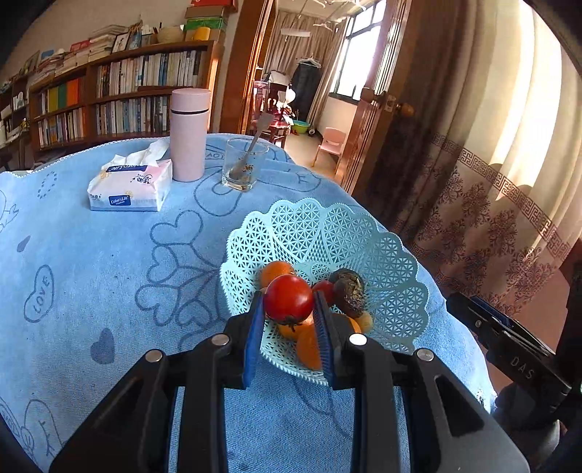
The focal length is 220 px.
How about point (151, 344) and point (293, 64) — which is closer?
point (151, 344)

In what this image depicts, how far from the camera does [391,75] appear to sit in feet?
1.588

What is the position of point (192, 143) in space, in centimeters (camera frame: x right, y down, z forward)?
(-15.4, -15.5, 31.2)

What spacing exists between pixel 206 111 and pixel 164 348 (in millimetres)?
324

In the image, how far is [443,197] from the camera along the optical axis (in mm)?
611

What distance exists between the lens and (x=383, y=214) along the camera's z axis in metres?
1.052

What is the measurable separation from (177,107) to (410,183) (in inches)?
34.16

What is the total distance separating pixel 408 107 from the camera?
0.557 metres

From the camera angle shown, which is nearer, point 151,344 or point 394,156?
point 151,344

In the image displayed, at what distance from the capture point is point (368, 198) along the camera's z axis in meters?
1.071

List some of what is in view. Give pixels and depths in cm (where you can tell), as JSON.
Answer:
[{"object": "light blue lattice basket", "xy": [396, 269], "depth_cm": 24.6}, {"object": "pink flask", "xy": [189, 134], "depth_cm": 29.7}, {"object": "tissue pack", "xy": [131, 187], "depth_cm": 24.3}, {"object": "small red fruit", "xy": [325, 290]}, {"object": "spoon", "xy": [239, 168], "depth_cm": 34.1}, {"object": "red tomato", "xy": [287, 298], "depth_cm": 10.9}]

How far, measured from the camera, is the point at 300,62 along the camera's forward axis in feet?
11.063

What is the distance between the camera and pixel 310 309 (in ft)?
0.369

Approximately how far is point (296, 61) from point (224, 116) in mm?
3978

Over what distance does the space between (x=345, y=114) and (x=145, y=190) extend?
362.6 centimetres

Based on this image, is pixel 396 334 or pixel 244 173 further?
pixel 244 173

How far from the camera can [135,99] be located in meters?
0.841

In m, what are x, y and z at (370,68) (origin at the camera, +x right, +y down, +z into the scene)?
(0.519, -1.078, 1.035)
